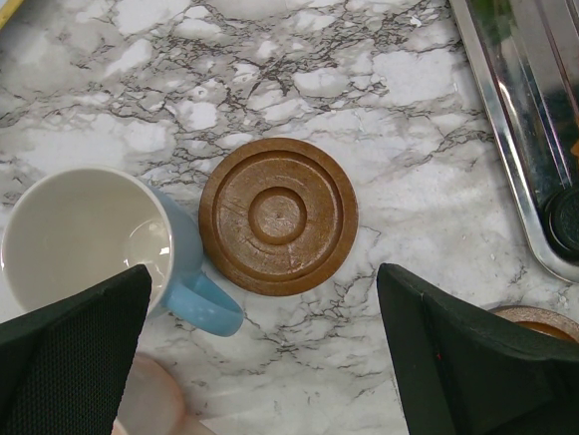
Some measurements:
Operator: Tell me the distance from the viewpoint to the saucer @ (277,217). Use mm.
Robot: Around 272 millimeters
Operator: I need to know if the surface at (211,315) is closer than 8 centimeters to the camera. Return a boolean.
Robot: False
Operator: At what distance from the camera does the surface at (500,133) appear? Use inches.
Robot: Around 10.8 inches
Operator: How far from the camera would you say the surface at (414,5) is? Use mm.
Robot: Around 292 millimeters
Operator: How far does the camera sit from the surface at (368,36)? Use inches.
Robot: Around 11.4 inches
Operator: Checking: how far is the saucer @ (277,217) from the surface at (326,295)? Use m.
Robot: Around 0.065 meters
